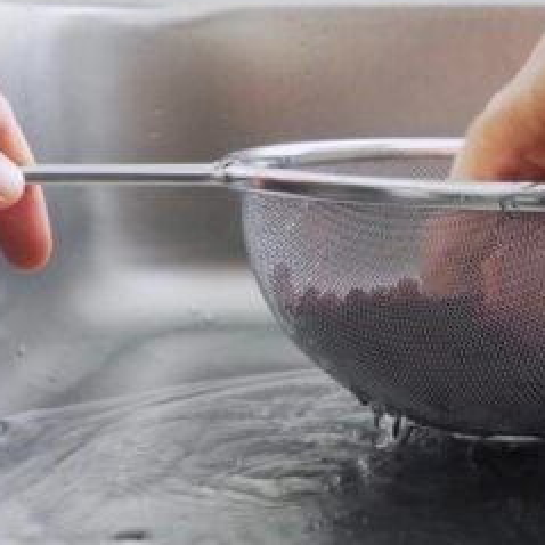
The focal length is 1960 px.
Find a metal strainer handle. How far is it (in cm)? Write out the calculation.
Location: (126, 174)
Opposite edges: (26, 174), (224, 174)
Apparent span = 224 - 26 = 198 px
Physical span ≈ 6.5 cm
Distance = focal length · physical span / apparent span = 1960 · 6.5 / 198 = 64.3 cm
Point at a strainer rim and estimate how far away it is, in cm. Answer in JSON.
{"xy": [521, 197], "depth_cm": 60.6}
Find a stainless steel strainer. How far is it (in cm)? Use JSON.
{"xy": [514, 277], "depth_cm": 63.3}
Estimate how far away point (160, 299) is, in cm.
88.3
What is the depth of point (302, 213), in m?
0.657
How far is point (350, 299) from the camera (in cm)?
65.3
